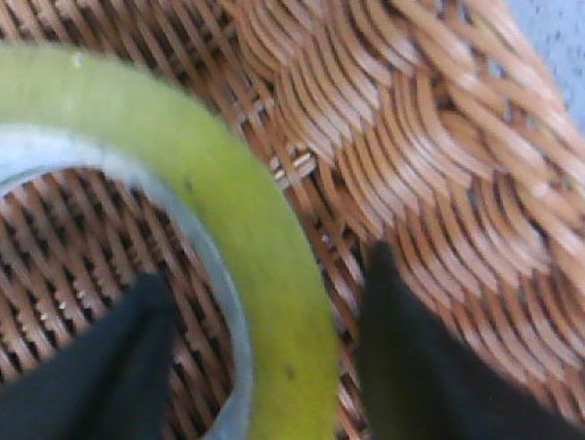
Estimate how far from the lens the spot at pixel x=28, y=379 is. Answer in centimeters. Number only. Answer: 8.2
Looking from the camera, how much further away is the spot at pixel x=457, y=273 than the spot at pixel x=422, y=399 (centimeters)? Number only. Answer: 4.5
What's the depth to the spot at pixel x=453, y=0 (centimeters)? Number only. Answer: 10.9
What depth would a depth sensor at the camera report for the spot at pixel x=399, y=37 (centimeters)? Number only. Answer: 11.7
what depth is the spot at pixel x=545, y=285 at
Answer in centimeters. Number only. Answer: 12.0
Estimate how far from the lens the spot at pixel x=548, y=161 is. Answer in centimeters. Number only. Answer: 11.0
